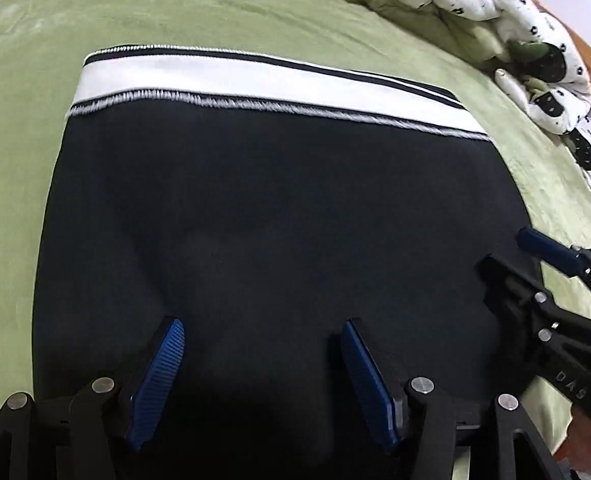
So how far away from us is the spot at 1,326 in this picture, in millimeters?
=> About 102 millimeters.
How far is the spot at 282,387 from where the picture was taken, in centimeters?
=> 11.5 centimeters or so.
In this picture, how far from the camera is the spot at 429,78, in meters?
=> 0.415 meters.
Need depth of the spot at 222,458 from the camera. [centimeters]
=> Somewhere near 9.6 centimeters.
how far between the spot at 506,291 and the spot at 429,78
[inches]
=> 15.6 inches
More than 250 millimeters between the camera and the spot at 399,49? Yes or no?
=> yes
